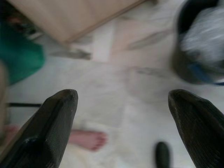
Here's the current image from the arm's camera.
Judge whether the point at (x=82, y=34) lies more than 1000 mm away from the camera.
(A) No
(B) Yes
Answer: A
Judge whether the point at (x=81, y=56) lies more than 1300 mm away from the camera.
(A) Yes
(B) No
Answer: B
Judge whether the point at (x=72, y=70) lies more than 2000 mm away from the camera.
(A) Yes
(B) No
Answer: B
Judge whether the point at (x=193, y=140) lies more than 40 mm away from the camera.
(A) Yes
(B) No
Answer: A
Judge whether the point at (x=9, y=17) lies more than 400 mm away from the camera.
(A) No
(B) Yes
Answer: B
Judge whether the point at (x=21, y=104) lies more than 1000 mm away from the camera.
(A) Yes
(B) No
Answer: B
